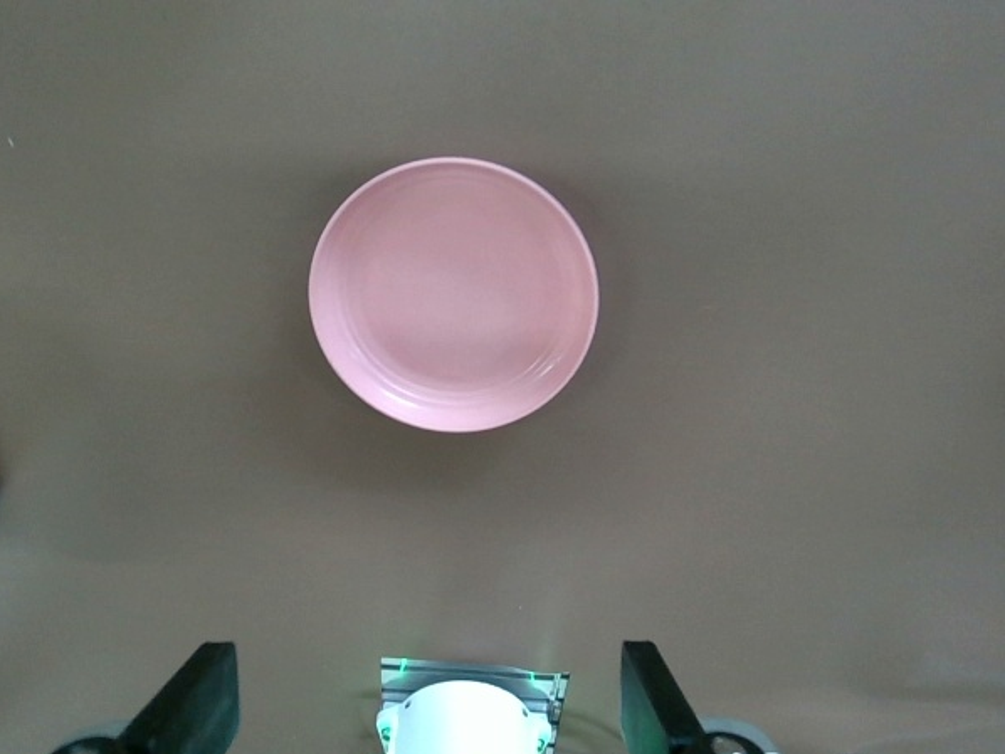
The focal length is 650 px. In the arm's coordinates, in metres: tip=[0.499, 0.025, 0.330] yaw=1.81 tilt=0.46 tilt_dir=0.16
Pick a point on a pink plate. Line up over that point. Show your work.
Pink plate: pixel (454, 281)
Going straight down, the gripper lands at: (473, 249)
Error right in the image ~ -0.014 m
Error up in the image ~ -0.023 m
Image right, in the arm's axes = (cos(yaw), sin(yaw)) = (cos(1.81), sin(1.81)) = (-0.237, 0.972)
Image up, in the arm's axes = (-sin(yaw), cos(yaw)) = (-0.972, -0.237)
Move = error right * image right + error up * image up = -0.014 * (-0.237, 0.972) + (-0.023) * (-0.972, -0.237) = (0.026, -0.008) m
Target = tip + move = (0.499, 0.025) + (0.026, -0.008) = (0.525, 0.017) m
Distance to move = sqrt(0.026**2 + (-0.008)**2) = 0.027 m
Lined up to begin with (within 0.02 m)? 0.027 >= 0.02, so no
